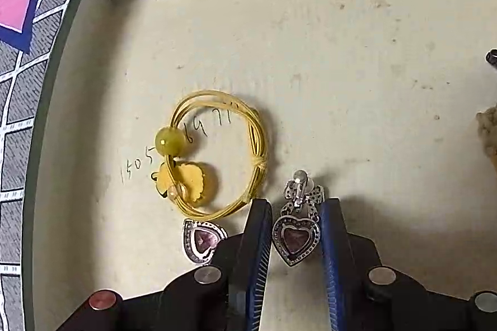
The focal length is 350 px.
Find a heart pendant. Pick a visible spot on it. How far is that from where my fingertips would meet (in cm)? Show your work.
Where the fingertips would meet: pixel (297, 211), depth ≈ 13.1 cm
Heart pendant: pixel (294, 237), depth ≈ 12.2 cm
Ahead = object depth − fingertip depth = 12.2 − 13.1 = -0.9 cm
Right of the fingertips ≈ -0.1 cm
Down from the fingertips ≈ 0.8 cm
Distance = √(ahead² + right² + down²) = √((-0.9)² + (-0.1)² + 0.8²) = 1.2 cm
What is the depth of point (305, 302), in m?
0.118
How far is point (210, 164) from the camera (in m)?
0.141
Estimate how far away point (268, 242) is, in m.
0.111
